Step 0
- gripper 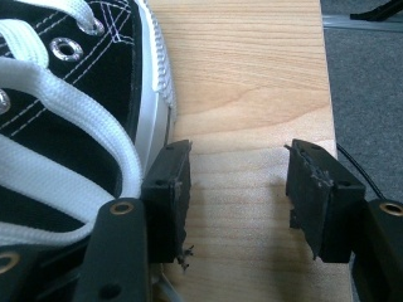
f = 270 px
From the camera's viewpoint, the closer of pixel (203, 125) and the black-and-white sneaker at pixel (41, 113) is the black-and-white sneaker at pixel (41, 113).
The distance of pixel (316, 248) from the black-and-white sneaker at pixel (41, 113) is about 0.09 m.
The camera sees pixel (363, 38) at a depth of 1.04 m.
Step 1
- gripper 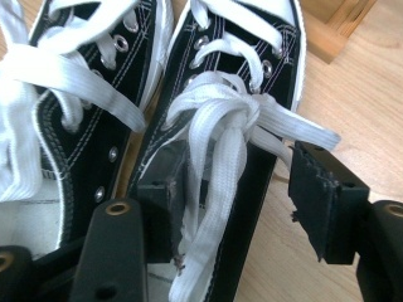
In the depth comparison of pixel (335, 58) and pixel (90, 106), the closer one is pixel (90, 106).
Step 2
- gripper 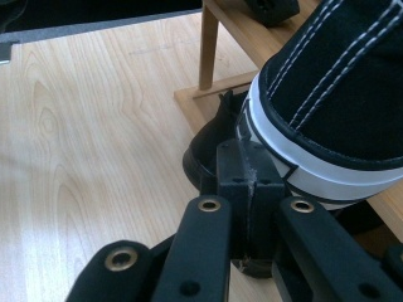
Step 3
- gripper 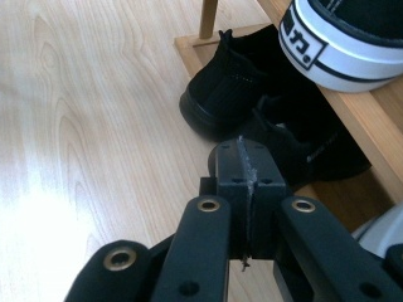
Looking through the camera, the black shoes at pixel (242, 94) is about 0.27 m away.
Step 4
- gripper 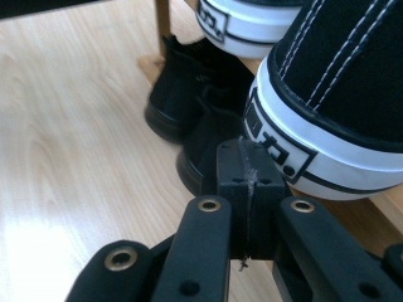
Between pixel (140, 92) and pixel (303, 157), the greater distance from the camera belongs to pixel (140, 92).
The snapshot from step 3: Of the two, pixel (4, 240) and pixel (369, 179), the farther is pixel (369, 179).
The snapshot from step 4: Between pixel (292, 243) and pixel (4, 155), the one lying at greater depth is pixel (4, 155).
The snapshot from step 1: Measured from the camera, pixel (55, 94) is 0.11 m away.
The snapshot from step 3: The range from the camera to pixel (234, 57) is 0.24 m.
